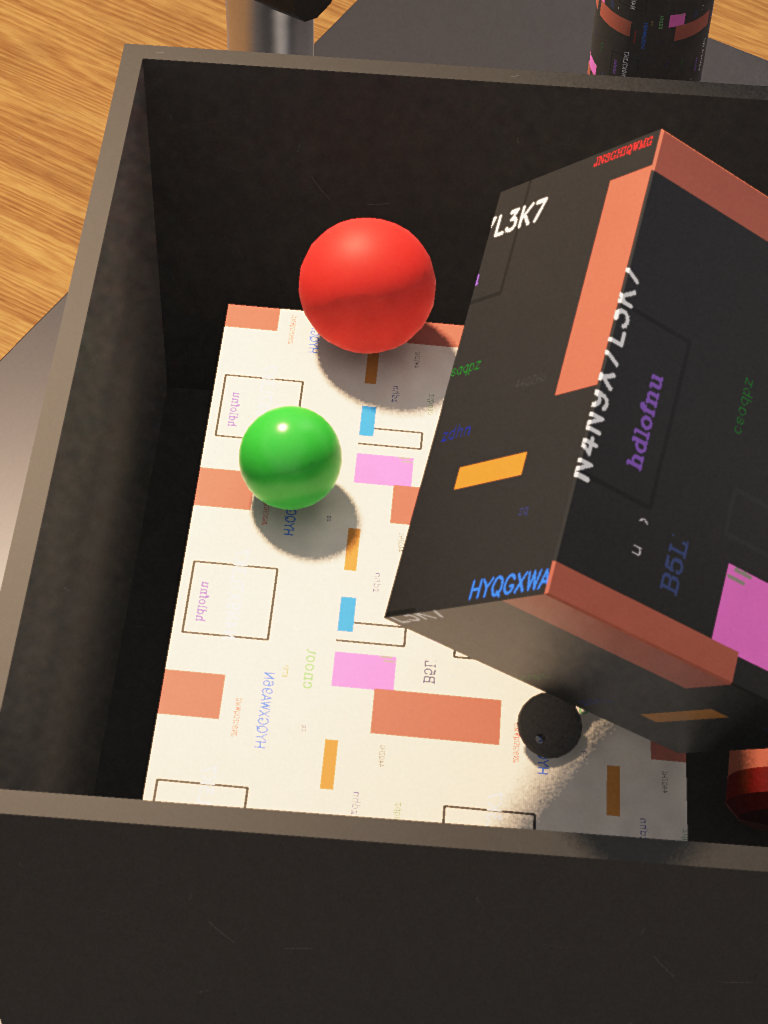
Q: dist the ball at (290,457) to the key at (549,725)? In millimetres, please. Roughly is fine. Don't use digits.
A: One hundred fifty-two millimetres.
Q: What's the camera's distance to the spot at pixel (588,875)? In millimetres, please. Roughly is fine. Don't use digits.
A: Seven hundred fifty-six millimetres.
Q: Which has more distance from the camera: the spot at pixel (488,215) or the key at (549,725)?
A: The spot at pixel (488,215).
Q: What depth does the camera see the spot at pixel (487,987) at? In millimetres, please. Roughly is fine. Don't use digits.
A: Eight hundred twenty-three millimetres.
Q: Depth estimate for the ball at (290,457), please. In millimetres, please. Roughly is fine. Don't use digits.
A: Nine hundred six millimetres.
